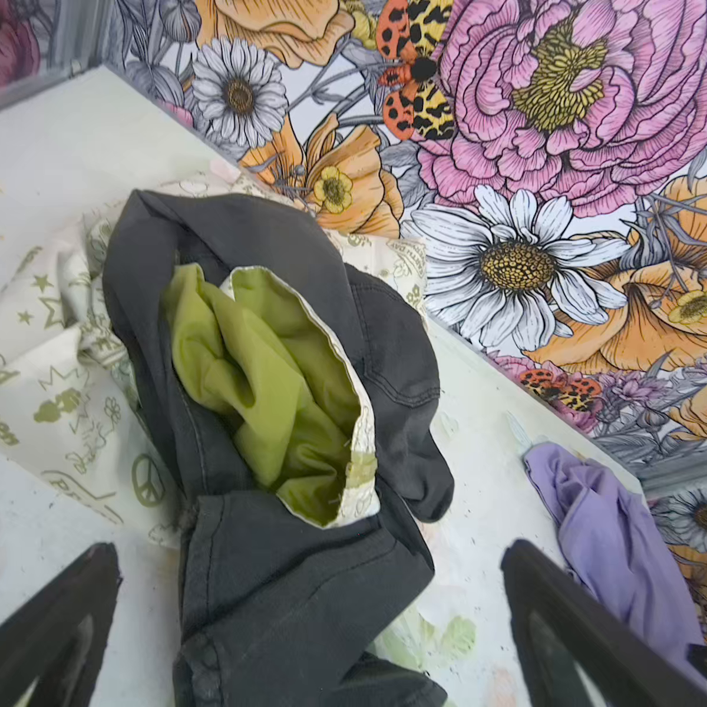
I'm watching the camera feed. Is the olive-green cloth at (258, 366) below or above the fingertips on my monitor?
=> above
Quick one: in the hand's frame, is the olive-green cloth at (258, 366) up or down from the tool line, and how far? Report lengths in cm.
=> 2.8 centimeters down
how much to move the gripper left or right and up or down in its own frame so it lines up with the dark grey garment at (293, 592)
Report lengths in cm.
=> 1.0 centimeters to the left, then 15.2 centimeters down
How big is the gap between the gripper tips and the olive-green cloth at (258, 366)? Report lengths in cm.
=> approx. 14.5 centimeters
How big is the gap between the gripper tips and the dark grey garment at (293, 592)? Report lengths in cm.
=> approx. 17.8 centimeters
